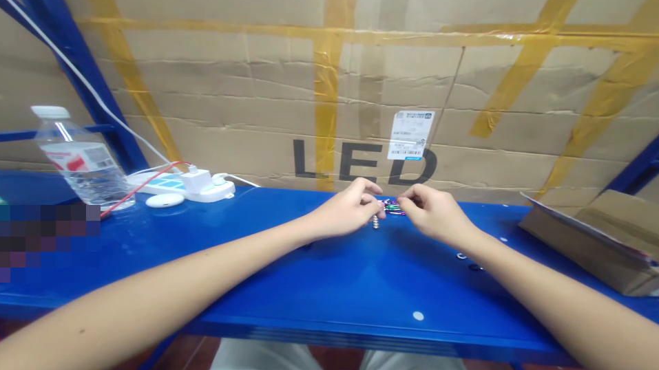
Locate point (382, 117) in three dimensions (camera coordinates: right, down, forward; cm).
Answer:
(10.8, -17.8, 45.0)

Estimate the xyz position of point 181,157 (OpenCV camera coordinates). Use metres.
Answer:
(-0.356, -0.084, 0.560)

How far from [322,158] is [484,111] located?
0.345 m

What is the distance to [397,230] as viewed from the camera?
1.260 feet

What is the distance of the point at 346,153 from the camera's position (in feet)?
1.664

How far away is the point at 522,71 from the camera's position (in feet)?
1.204

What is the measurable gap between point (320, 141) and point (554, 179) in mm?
547

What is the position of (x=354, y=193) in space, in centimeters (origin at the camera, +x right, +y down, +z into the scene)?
(3.4, 1.5, 29.0)

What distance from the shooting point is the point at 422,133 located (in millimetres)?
455

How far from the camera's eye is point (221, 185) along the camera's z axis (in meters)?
0.512

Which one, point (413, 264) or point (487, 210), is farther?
point (487, 210)

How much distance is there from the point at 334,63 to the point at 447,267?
1.593ft

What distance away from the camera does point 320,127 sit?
1.580 feet

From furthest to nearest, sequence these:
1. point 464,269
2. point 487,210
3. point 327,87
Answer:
point 487,210
point 327,87
point 464,269

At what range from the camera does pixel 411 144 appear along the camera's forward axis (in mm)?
471

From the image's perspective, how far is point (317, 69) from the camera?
419 millimetres

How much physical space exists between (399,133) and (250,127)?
1.059 feet

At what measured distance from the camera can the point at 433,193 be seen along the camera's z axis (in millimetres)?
278

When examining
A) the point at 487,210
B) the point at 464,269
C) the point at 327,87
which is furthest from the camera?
the point at 487,210

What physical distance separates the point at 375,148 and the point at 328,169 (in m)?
0.131

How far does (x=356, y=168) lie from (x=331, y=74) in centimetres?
24.5

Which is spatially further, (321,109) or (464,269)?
(321,109)

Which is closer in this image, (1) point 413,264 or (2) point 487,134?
(1) point 413,264
